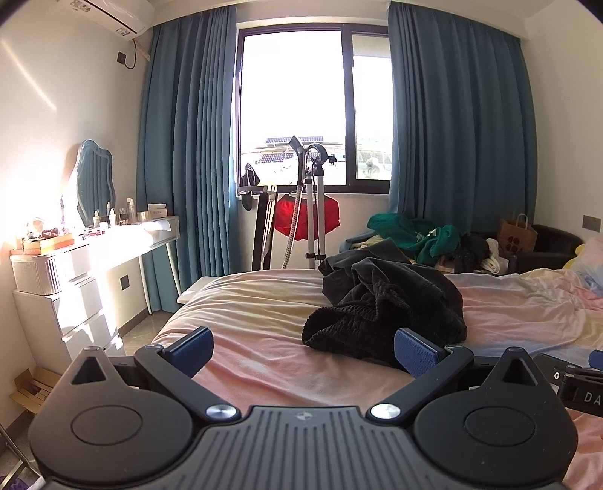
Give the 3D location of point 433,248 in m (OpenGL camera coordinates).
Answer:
(0.740, 0.085, -1.497)

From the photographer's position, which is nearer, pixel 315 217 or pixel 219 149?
pixel 315 217

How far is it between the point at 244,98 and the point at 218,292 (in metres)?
1.90

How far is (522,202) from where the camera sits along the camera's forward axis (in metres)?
1.76

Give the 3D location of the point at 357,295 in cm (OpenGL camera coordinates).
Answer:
(10.5, -6.6, -56.1)

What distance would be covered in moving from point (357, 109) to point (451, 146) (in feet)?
2.48

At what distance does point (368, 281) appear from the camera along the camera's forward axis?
51.8 cm

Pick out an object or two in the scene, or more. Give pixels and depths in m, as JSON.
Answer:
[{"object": "black garment", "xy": [384, 305], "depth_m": 0.451}, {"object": "bed", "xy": [256, 301], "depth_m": 0.692}]

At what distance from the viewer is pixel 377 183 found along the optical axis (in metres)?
1.97

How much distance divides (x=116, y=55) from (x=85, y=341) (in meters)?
1.92

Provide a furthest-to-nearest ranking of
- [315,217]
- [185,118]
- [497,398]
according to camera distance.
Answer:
[185,118]
[315,217]
[497,398]

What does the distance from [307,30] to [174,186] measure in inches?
66.70

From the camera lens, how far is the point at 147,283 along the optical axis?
205.4 cm

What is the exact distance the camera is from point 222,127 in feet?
5.84

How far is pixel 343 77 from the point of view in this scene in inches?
71.83

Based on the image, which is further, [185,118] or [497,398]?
[185,118]

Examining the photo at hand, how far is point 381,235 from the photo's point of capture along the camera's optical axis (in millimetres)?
1744

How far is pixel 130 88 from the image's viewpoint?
1.54m
